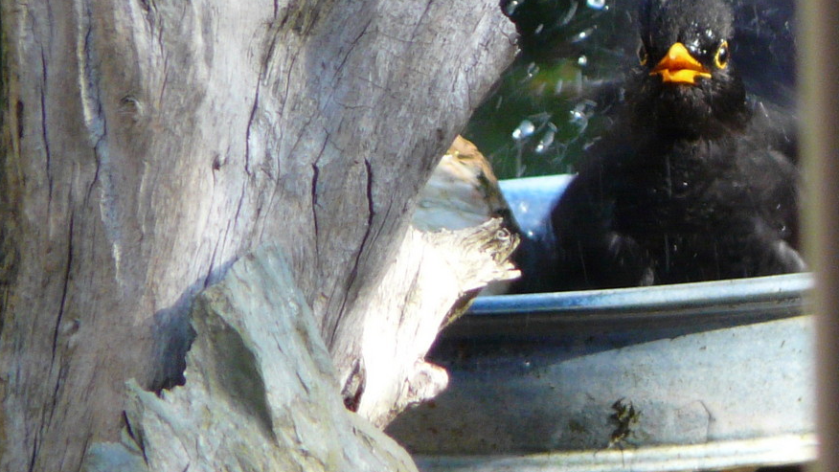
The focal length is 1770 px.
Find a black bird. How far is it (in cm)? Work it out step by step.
Position in the image: (679, 167)
Opposite edges: (645, 284), (725, 0)
Size in the image = √((725 − 645)² + (284 − 0)²) = 295 px
True size ≈ 11.1 cm
Distance from the camera = focal length × true size ÷ size in the image = 1770 × 11.1 ÷ 295 = 66.6 cm
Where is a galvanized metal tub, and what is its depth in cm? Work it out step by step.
Position in the image: (623, 383)
Opposite edges: (390, 429), (812, 363)
Size in the image = √((812 − 390)² + (429 − 363)²) = 427 px
True size ≈ 13.9 cm
Distance from the camera = focal length × true size ÷ size in the image = 1770 × 13.9 ÷ 427 = 57.6 cm
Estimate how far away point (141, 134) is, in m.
0.445
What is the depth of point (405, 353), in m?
0.496
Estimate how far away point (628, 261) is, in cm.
64.9
